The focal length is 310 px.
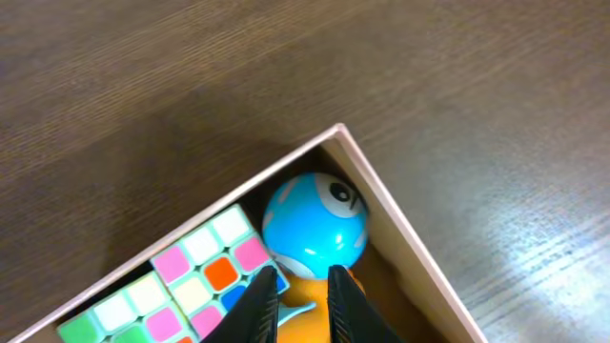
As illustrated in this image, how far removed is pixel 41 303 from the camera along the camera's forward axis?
215 millimetres

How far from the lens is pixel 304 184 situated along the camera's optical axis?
16.9cm

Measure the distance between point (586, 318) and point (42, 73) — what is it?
0.468 meters

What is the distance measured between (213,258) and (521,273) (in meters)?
0.246

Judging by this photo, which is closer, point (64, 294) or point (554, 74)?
point (64, 294)

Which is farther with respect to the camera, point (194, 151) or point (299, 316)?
point (194, 151)

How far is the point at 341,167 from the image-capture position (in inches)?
6.72

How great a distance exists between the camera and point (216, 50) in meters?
0.233

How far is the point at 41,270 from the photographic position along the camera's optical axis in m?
0.216

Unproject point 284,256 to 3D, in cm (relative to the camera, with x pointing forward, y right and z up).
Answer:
(16.4, -1.1, -4.5)

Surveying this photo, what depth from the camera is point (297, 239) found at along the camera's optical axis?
0.521 feet

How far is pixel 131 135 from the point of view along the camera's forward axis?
22.4 centimetres

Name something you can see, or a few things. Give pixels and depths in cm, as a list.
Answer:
- wall [400,229]: 14.1 cm
- blue ball [314,221]: 15.8 cm
- cube [181,277]: 16.8 cm

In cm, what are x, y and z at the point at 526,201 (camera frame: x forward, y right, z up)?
(25.5, 18.4, -2.4)

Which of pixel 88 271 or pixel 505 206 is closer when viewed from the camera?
pixel 88 271

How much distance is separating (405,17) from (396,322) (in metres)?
0.241

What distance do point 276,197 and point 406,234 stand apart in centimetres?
7.2

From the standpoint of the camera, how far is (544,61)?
26.3 cm
